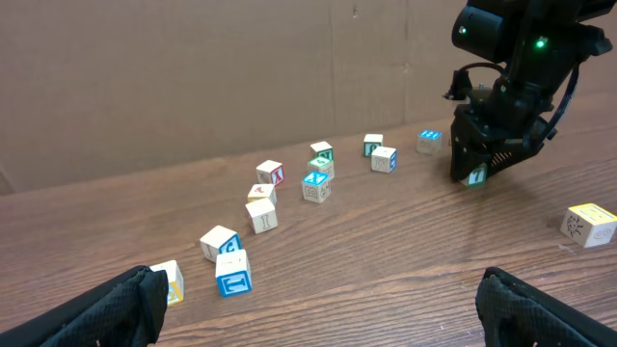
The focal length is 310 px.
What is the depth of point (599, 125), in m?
0.558
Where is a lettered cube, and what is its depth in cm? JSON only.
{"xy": [590, 223], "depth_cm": 30.6}
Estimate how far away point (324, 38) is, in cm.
56.4
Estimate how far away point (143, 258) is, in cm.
37.4
